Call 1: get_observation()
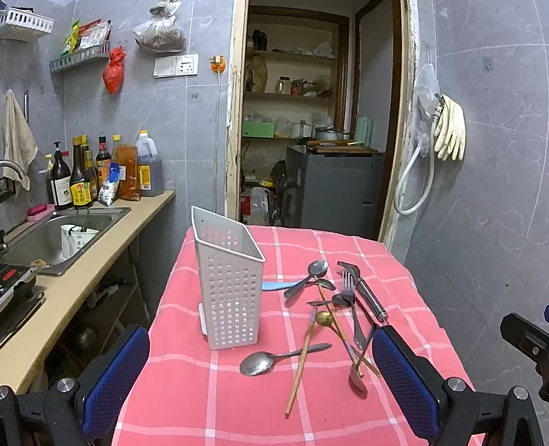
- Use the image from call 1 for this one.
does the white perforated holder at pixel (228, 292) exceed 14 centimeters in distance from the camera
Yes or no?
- yes
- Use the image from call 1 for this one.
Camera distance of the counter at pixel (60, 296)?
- about 36 centimeters
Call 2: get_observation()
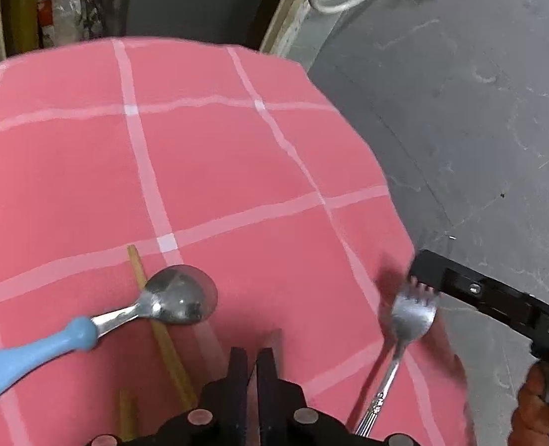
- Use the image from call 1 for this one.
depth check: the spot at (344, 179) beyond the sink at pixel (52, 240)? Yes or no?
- yes
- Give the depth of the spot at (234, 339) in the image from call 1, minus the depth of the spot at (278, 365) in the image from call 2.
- 18 centimeters
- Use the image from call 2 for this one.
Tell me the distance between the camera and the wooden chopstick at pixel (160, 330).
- about 13 centimeters
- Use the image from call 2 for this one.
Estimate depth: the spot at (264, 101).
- about 25 centimeters
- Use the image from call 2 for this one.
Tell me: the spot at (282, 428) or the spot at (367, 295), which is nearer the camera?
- the spot at (282, 428)
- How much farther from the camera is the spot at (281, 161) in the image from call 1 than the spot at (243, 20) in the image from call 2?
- 98 centimeters
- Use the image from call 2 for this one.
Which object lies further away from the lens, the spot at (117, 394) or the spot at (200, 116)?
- the spot at (200, 116)
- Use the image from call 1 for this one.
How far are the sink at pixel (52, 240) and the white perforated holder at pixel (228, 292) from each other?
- about 82 centimeters
